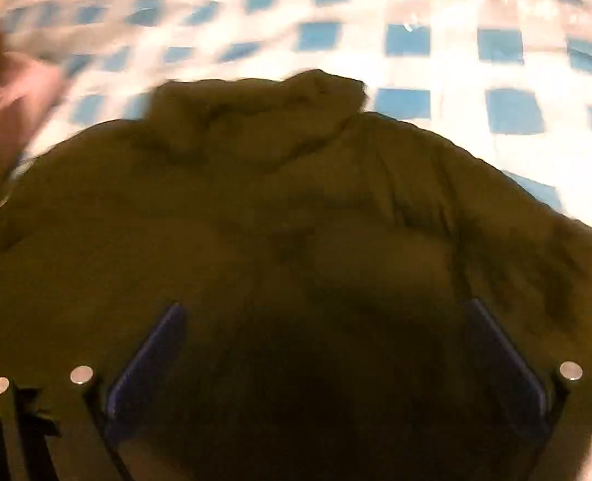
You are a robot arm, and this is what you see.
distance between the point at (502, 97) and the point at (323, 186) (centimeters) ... 22.4
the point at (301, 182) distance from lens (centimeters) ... 23.2
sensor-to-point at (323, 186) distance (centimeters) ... 22.7
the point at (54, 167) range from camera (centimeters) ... 31.0
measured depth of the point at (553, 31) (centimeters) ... 26.1
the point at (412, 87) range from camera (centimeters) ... 31.8
